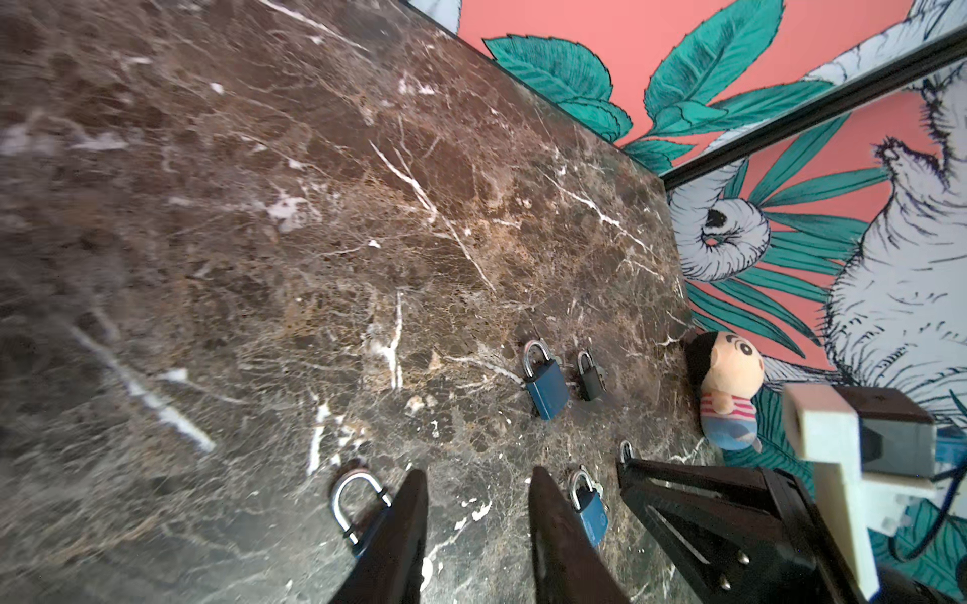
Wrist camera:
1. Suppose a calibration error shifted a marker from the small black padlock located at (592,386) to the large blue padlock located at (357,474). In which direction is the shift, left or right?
left
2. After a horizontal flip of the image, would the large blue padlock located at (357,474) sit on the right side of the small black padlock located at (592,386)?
yes
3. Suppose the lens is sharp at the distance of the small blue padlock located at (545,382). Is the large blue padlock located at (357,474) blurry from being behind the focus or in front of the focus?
in front of the focus
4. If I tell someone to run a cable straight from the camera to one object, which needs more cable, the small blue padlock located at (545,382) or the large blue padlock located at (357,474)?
the small blue padlock
